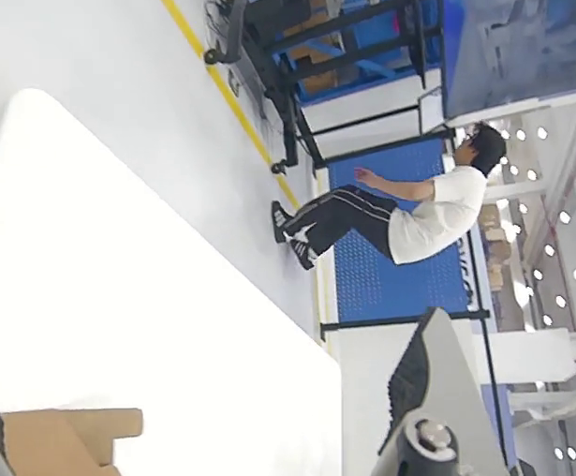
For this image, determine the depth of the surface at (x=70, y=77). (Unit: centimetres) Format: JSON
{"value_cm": 122.3}
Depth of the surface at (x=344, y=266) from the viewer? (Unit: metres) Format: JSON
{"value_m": 3.960}
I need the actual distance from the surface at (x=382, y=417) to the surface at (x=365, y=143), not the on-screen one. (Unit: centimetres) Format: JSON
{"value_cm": 224.1}
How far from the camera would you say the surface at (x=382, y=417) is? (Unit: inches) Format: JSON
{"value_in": 132.2}
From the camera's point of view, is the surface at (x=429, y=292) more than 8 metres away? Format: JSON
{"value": false}
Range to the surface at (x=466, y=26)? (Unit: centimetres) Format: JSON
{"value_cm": 233.9}
